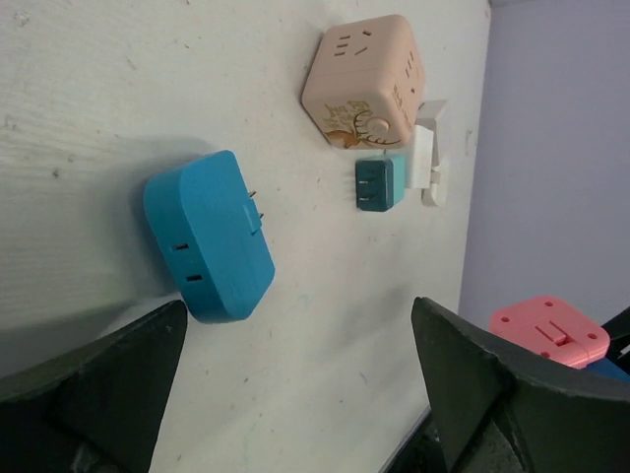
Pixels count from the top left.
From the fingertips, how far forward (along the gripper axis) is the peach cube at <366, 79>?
4.8 inches.
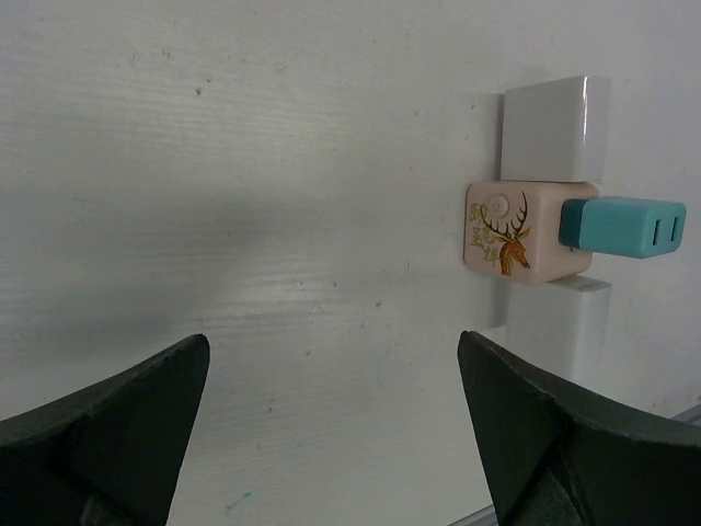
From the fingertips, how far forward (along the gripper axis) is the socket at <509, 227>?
3.8 inches.
